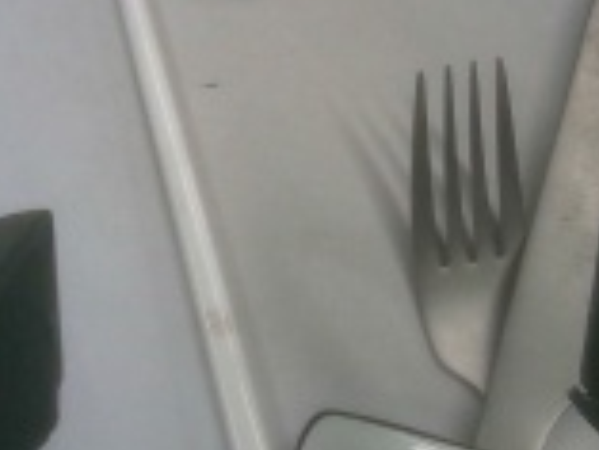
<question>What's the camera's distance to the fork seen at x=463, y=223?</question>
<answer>Depth: 6.9 in.</answer>
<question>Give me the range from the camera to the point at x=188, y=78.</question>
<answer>Roughly 7.2 in.</answer>
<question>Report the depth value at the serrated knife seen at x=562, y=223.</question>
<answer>Close to 6.7 in.</answer>
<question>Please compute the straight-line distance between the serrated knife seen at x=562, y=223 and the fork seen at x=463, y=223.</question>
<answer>~0.8 in</answer>
